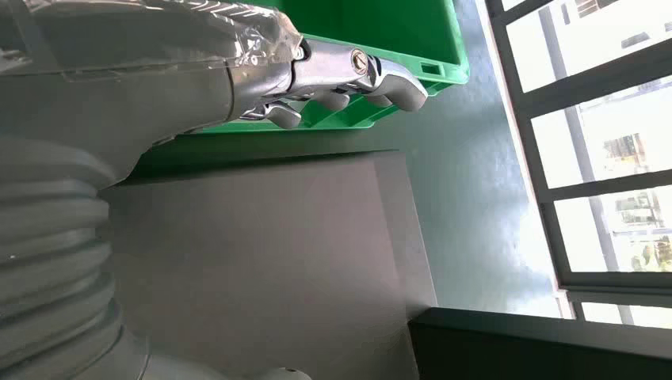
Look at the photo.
The z-distance from the camera to the surface at (395, 24) is 11 inches.
